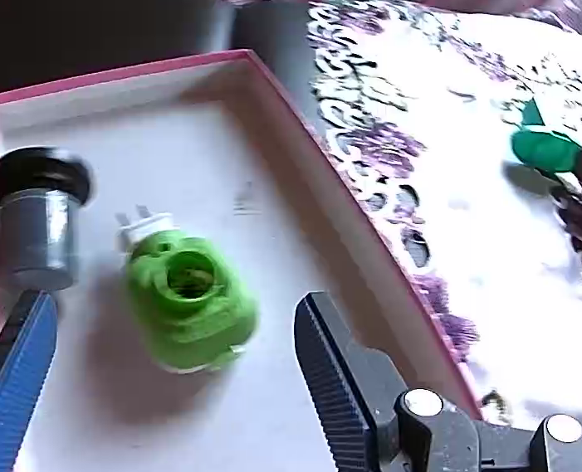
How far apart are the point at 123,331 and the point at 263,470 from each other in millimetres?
96

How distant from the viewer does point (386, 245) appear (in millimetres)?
256

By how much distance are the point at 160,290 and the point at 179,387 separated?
5.1 cm

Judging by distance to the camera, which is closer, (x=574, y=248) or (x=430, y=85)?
(x=574, y=248)

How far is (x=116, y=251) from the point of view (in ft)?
0.869

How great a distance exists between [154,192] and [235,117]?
89 mm

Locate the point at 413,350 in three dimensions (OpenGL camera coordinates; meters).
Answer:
(0.062, -0.057, -0.245)

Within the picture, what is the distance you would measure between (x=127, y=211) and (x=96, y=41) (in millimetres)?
214

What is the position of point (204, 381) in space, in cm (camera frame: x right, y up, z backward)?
(-3.8, -6.9, -23.0)

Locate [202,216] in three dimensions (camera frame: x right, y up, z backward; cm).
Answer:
(-5.1, 1.1, -28.9)

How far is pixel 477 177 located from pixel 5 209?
0.310 meters

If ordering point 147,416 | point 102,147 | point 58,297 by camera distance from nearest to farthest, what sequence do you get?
point 147,416, point 58,297, point 102,147

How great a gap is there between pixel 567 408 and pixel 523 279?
90 mm

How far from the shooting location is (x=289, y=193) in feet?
1.017

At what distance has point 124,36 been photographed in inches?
16.36

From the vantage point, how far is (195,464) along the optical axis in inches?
8.05

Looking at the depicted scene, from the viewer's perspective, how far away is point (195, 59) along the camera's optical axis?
343 mm

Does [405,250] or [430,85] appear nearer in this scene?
[405,250]

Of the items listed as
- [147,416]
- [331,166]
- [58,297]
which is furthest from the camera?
[331,166]

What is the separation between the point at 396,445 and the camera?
0.259 feet

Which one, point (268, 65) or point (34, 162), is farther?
point (268, 65)

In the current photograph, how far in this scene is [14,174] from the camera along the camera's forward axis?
0.733 feet

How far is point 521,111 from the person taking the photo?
1.411 ft
